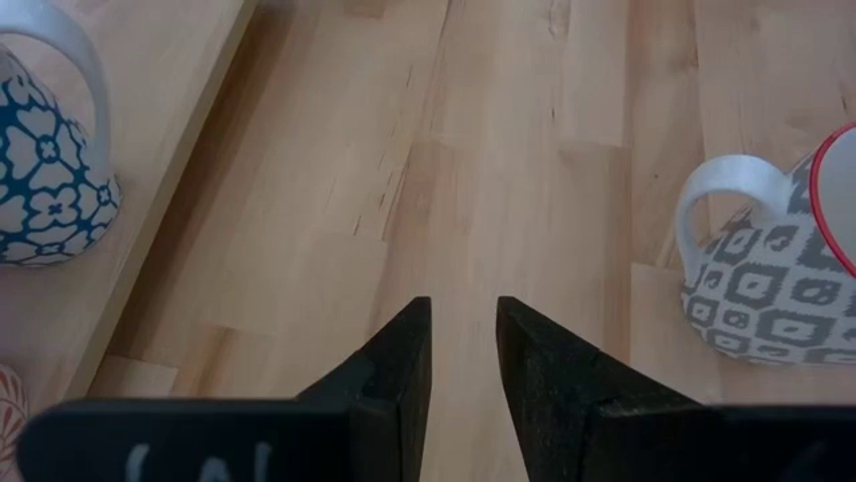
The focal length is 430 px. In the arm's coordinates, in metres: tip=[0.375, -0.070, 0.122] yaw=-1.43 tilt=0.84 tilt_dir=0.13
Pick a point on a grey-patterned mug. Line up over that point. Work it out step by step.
Grey-patterned mug: pixel (776, 273)
Spot straight below the gripper: (450, 396)
Error right in the image ≈ 0.117 m
Error up in the image ≈ 0.031 m
Image right, in the arm's axes = (cos(yaw), sin(yaw)) = (cos(-1.43), sin(-1.43)) = (0.140, -0.990)
Image up, in the arm's axes = (-sin(yaw), cos(yaw)) = (0.990, 0.140)
Move = error right × image right + error up × image up = 0.117 × (0.140, -0.990) + 0.031 × (0.990, 0.140) = (0.047, -0.111) m
Goal = tip + move = (0.375, -0.070) + (0.047, -0.111) = (0.422, -0.181) m
Distance to move = √(0.047² + (-0.111)²) = 0.121 m
Lined up before moving (within 0.02 m)? 0.121 ≥ 0.02, so no
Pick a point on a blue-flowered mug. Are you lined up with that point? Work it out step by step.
Blue-flowered mug: pixel (47, 181)
Spot straight below the gripper: (450, 396)
Error right in the image ≈ -0.159 m
Error up in the image ≈ 0.065 m
Image right, in the arm's axes = (cos(yaw), sin(yaw)) = (cos(-1.43), sin(-1.43)) = (0.140, -0.990)
Image up, in the arm's axes = (-sin(yaw), cos(yaw)) = (0.990, 0.140)
Move = error right × image right + error up × image up = -0.159 × (0.140, -0.990) + 0.065 × (0.990, 0.140) = (0.042, 0.167) m
Goal = tip + move = (0.375, -0.070) + (0.042, 0.167) = (0.417, 0.097) m
Distance to move = √(0.042² + 0.167²) = 0.172 m
Lined up (within 0.02 m)? 0.172 ≥ 0.02, so no
